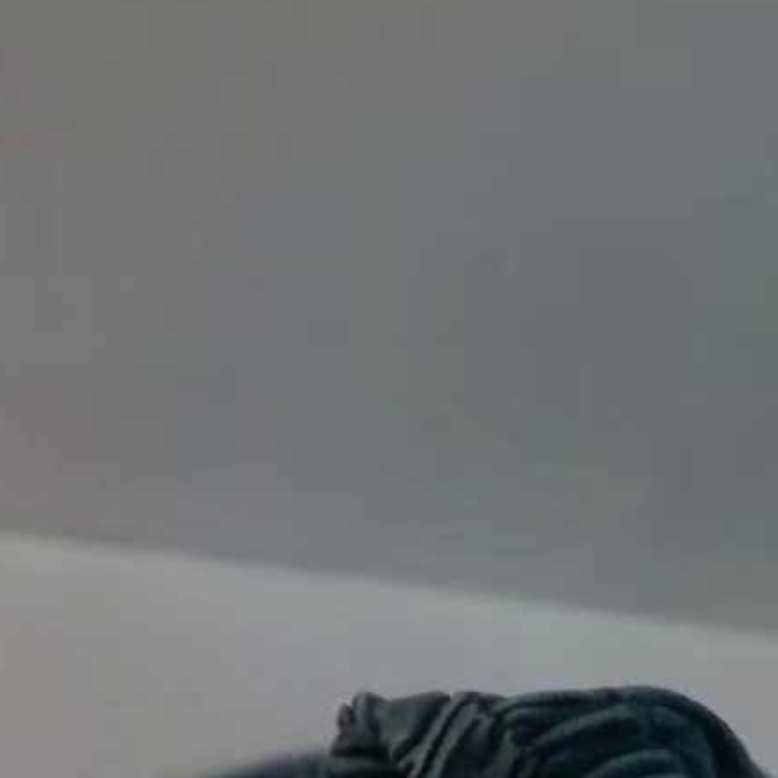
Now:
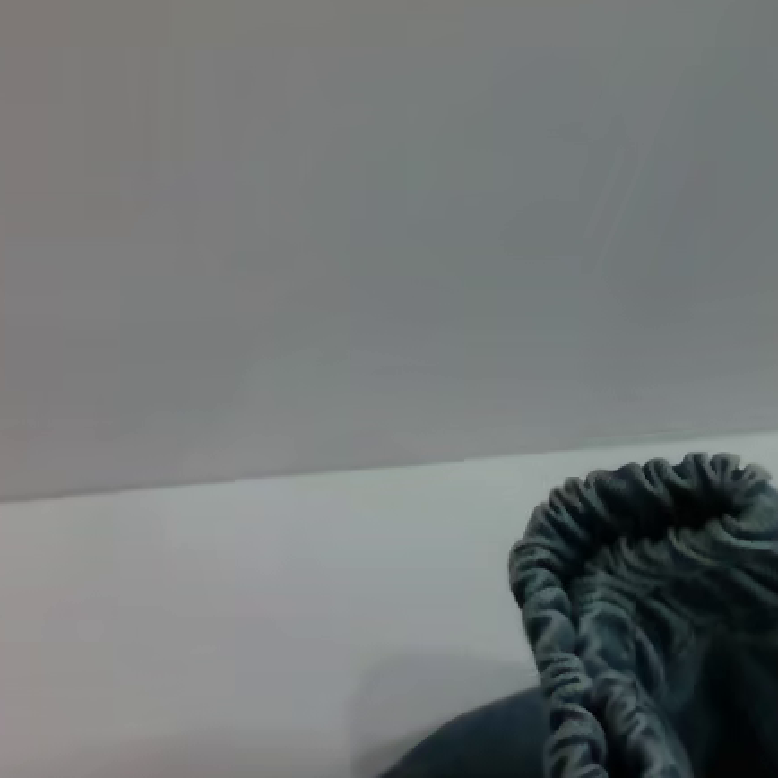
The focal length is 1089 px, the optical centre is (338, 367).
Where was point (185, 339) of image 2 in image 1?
[255, 418]
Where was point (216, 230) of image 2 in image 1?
[312, 318]
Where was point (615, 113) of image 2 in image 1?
[719, 290]
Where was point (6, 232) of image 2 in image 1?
[116, 278]
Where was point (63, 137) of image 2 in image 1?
[195, 200]
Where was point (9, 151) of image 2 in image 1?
[141, 203]
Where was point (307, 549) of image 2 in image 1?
[325, 654]
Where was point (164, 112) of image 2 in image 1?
[294, 197]
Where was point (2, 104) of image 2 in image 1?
[147, 159]
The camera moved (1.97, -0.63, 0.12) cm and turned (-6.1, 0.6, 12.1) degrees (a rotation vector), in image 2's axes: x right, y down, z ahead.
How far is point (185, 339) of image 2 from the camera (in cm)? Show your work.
Match in image 1: (255, 418)
Lens distortion: small
Corrected for the turn = (255, 418) rotated by (6.1, -0.6, -12.1) degrees = (244, 320)
Shift in x = 244 - 185 = 59 px
Pixels from centre = 244 - 338 = -94 px
Depth = (focal length * move right - pixels from centre * move ahead) / shift = (1089 * 1.97 - (-94) * 0.12) / 59 = (2145.33 - (-11.28)) / 59 = 2156.61 / 59 = 36.6 cm
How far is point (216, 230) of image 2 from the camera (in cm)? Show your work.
Match in image 1: (312, 318)
Lens distortion: small
Corrected for the turn = (312, 318) rotated by (6.1, -0.6, -12.1) degrees = (278, 210)
Shift in x = 278 - 216 = 62 px
Pixels from centre = 278 - 338 = -60 px
Depth = (focal length * move right - pixels from centre * move ahead) / shift = (1089 * 1.97 - (-60) * 0.12) / 62 = (2145.33 - (-7.2)) / 62 = 2152.53 / 62 = 34.7 cm
